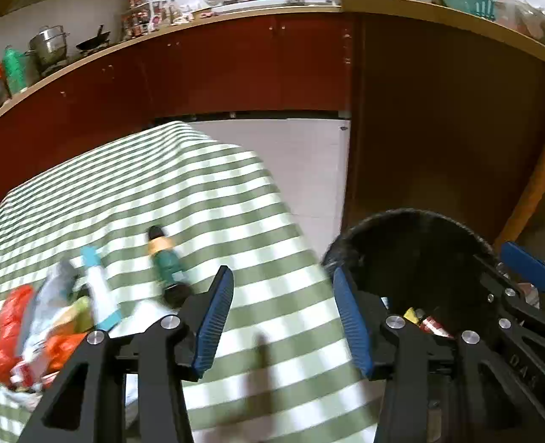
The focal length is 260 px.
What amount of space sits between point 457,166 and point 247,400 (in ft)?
2.166

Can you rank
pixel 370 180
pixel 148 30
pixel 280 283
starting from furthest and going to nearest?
1. pixel 148 30
2. pixel 370 180
3. pixel 280 283

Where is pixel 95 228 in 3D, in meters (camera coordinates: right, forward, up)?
(-0.187, 0.230, -0.010)

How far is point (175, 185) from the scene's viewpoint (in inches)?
10.24

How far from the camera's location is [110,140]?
4.589 ft

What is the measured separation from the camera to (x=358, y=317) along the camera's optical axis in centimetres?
8.2

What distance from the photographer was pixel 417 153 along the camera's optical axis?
20.97 inches

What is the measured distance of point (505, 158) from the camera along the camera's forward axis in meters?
0.453

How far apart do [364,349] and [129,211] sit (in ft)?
0.813

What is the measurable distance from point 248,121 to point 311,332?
1768 mm

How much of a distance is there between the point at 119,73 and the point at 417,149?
177.5 centimetres

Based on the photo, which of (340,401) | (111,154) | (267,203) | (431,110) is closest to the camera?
(340,401)

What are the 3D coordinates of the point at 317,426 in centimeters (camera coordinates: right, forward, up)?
(2.2, 10.5, -10.8)

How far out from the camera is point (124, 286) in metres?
0.176

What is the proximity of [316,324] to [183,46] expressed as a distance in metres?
1.841

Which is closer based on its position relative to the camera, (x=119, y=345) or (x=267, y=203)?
(x=119, y=345)

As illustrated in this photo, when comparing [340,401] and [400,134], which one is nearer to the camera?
[340,401]

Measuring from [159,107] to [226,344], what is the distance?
6.755 feet

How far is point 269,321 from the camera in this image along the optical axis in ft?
0.499

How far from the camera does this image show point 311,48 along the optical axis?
129.7 centimetres

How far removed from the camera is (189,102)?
1701 mm

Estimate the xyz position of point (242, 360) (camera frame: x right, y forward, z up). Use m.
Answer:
(-0.018, 0.136, -0.081)

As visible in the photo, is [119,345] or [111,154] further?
[111,154]
